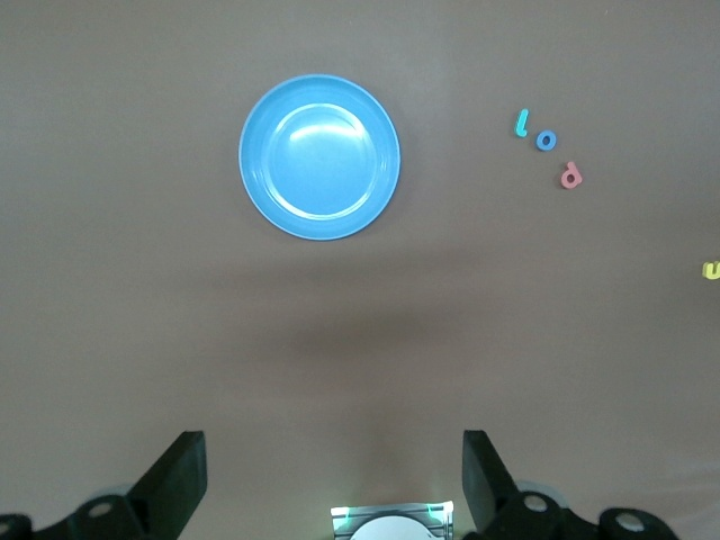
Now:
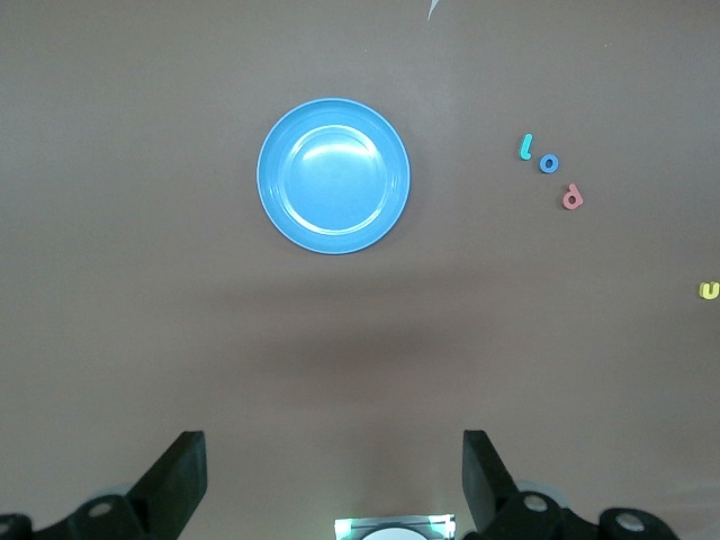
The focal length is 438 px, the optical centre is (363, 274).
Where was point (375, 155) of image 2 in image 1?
[363, 135]
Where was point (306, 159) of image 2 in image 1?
[291, 140]
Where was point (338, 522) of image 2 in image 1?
[333, 511]
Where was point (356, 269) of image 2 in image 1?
[346, 255]
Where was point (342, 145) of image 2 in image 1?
[328, 125]
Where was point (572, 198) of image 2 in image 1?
[570, 177]
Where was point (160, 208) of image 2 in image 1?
[139, 196]
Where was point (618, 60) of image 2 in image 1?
[619, 27]
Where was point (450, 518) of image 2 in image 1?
[448, 504]
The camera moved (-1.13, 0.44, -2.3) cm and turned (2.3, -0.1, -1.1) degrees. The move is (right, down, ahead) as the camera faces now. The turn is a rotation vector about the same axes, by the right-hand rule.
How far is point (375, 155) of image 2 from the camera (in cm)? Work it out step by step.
Match in image 1: (363, 135)
Lens distortion: small
Without the rotation = (363, 135) rotated by (-2.3, 0.1, 1.1) degrees = (366, 154)
Shift in x = 366 - 375 = -9 px, too small to triangulate
Depth ≈ 57.8 cm
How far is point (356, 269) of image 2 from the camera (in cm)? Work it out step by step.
Match in image 1: (346, 255)
Lens distortion: small
Without the rotation = (346, 255) rotated by (-2.3, 0.1, 1.1) degrees = (347, 272)
Shift in x = 347 - 356 = -9 px, too small to triangulate
Depth ≈ 61.6 cm
